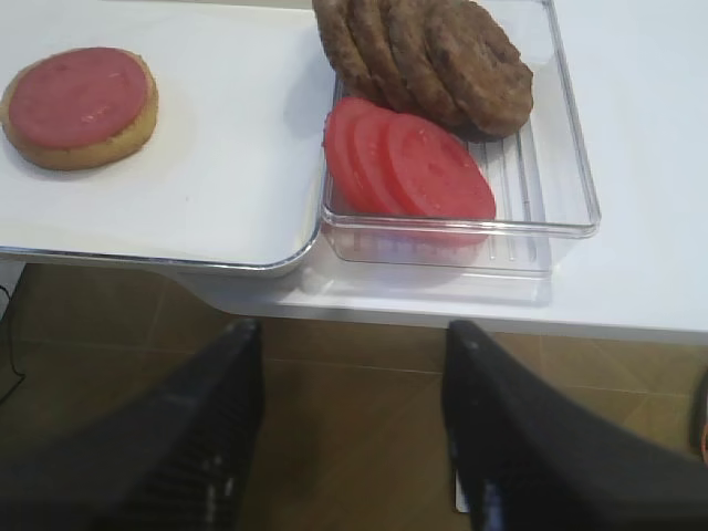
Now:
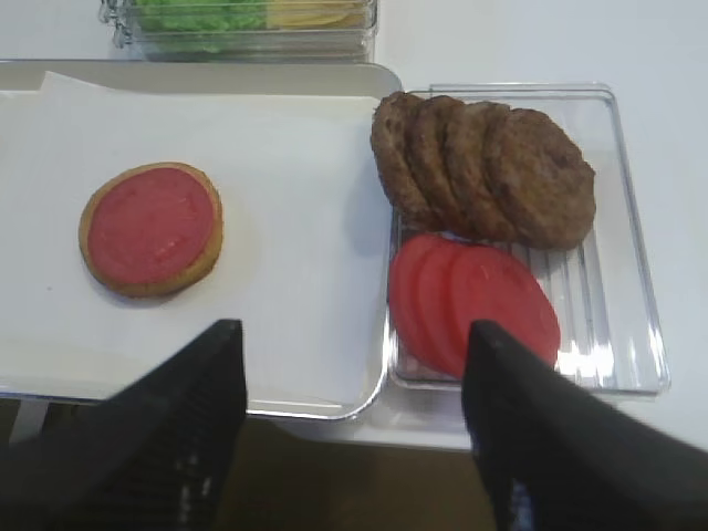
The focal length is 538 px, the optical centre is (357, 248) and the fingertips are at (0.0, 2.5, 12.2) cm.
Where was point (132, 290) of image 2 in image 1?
[53, 158]
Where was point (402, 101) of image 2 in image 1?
out of view
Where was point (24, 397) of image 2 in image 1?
out of view
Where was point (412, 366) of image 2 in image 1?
[345, 209]
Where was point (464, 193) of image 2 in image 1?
[404, 57]
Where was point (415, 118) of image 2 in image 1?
out of view
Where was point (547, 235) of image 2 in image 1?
[484, 107]
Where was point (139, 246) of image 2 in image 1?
[65, 112]
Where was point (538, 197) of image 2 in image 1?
[476, 71]
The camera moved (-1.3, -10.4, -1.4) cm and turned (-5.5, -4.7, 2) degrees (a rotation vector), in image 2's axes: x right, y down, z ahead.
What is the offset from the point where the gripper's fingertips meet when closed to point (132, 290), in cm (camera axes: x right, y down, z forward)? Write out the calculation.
In image 1: (53, 158)
Lens distortion: small
Corrected for the turn = (53, 158) rotated by (5.5, 4.7, -2) degrees = (100, 119)
Disparity in y = 119 − 290 = -171 px
Pixels from centre = 119 − 248 = -129 px
Depth = (focal length × move down − pixels from centre × move ahead) ÷ disparity = (538 × (-10.4) − (-129) × (-1.4)) ÷ (-171) = (-5595.2 − 180.6) ÷ (-171) = -5775.8 ÷ (-171) = 33.8 cm
Right of the camera = (x − centre x) × depth ÷ focal length = (132 − 357) × 33.8 ÷ 538 = -14.1 cm
Down from the camera = (y − centre y) × depth ÷ focal length = (290 − 248) × 33.8 ÷ 538 = 2.6 cm
From the fingertips = (right, down, depth) − fingertips = (-14.1, 2.6, 33.8) − (0.0, 2.5, 12.2) = (-14.1, 0.1, 21.6) cm
Between the fingers? no
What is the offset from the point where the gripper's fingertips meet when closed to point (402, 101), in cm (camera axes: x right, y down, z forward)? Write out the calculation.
In image 1: out of view, so can't triangulate
Depth by eye ≈ 31.7 cm
Right of the camera = (x − centre x) × depth ÷ focal length = (402 − 357) × 31.7 ÷ 538 = 2.7 cm
Down from the camera = (y − centre y) × depth ÷ focal length = (101 − 248) × 31.7 ÷ 538 = -8.7 cm
From the fingertips = (right, down, depth) − fingertips = (2.7, -8.7, 31.7) − (0.0, 2.5, 12.2) = (2.7, -11.2, 19.5) cm
Between the fingers? no
